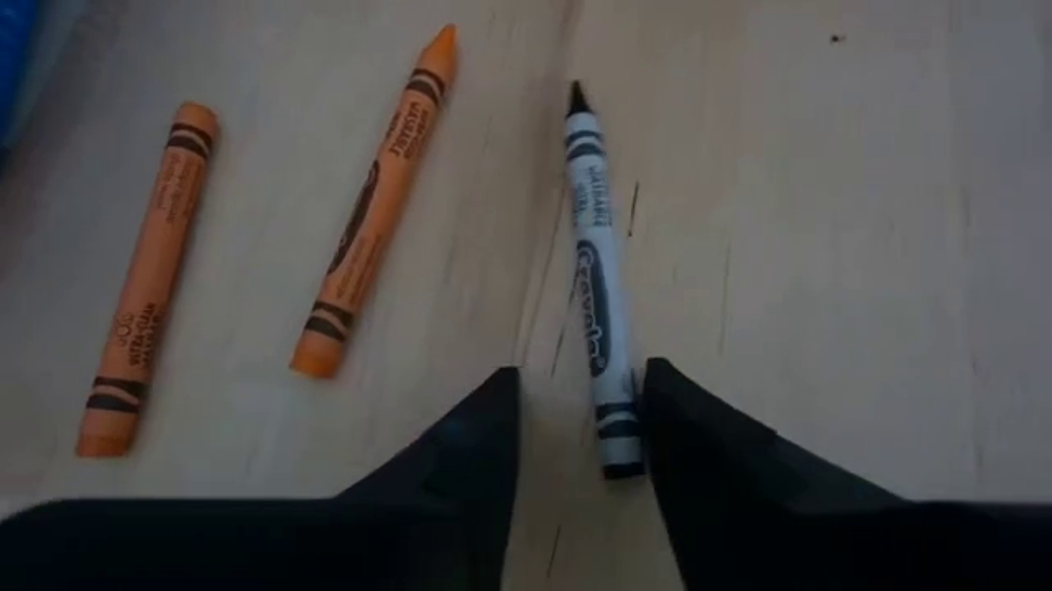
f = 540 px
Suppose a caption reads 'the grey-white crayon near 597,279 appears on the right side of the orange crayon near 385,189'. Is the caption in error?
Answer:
no
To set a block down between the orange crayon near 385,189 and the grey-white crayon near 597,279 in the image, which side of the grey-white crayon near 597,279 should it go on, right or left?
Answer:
left
